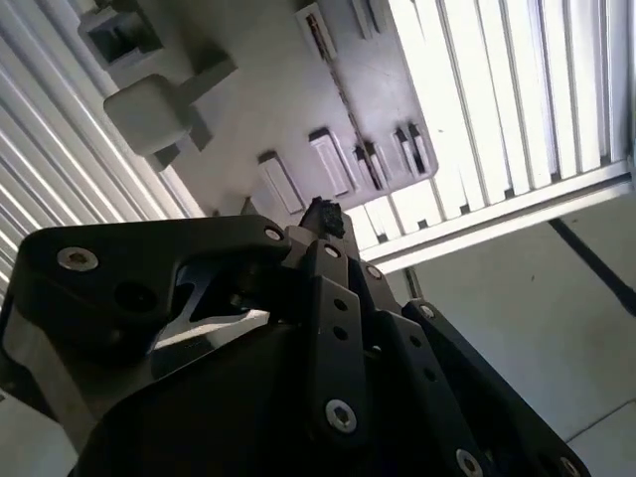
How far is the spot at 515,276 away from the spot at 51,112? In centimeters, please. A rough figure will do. 142 cm.
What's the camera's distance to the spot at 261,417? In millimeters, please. 64 mm.
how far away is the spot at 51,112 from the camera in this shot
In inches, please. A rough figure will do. 12 in.
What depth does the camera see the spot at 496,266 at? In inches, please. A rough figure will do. 55 in.
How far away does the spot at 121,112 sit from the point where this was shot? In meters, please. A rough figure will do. 0.17 m.
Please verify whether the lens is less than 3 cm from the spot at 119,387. No.
